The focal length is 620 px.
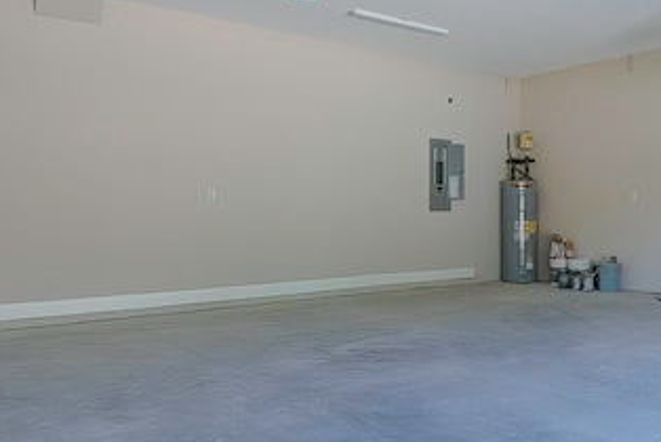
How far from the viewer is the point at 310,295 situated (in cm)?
784

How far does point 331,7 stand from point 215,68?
1.59 meters

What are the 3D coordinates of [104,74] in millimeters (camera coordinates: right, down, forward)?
(-2249, -1505, 6759)

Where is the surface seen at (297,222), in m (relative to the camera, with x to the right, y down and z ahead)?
(-0.35, 0.01, 7.85)

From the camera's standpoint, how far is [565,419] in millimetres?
3090

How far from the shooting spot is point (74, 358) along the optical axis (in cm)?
489

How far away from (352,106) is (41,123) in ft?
11.5

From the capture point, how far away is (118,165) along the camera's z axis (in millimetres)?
6863

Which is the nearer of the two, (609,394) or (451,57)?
(609,394)

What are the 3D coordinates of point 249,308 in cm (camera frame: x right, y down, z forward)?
(-84, 96, 706)

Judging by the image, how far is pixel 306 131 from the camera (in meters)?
7.85

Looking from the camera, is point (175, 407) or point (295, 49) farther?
point (295, 49)

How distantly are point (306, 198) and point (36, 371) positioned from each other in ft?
12.9

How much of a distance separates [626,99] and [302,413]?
6.78m

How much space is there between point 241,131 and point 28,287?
266 centimetres

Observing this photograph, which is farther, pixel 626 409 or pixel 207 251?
pixel 207 251

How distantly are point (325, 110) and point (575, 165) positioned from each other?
3808 mm

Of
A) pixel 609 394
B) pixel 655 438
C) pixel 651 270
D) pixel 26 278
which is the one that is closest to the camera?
pixel 655 438

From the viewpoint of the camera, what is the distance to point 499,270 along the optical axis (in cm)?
953

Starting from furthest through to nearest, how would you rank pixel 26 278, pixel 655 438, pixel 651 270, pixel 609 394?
pixel 651 270, pixel 26 278, pixel 609 394, pixel 655 438

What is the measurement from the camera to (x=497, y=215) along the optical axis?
31.1ft

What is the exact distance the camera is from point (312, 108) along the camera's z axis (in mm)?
7861

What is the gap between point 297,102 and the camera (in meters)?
7.77
